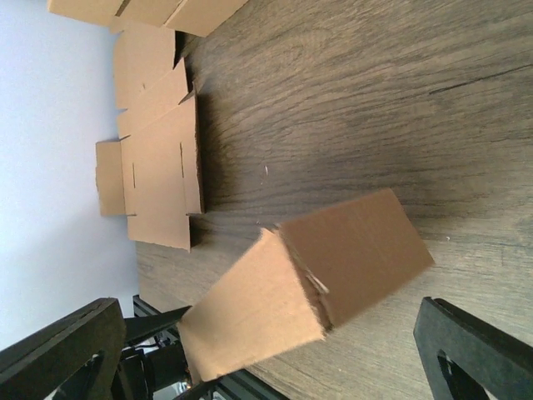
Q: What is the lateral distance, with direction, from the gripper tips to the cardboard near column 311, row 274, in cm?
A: Right by 1.7 centimetres
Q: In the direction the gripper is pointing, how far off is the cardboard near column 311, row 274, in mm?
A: 37 millimetres
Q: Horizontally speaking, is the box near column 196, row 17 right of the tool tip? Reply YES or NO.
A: NO
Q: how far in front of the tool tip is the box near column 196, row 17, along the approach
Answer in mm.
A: 391 millimetres
